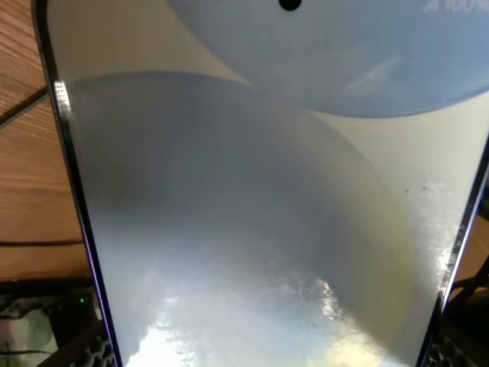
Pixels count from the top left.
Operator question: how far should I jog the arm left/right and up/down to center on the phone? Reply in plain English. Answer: Pointing the fingers straight at the phone calls for a shift of 5 mm right and 57 mm up.
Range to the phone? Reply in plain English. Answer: Seen from the camera, the phone lies at a depth of 63 mm.
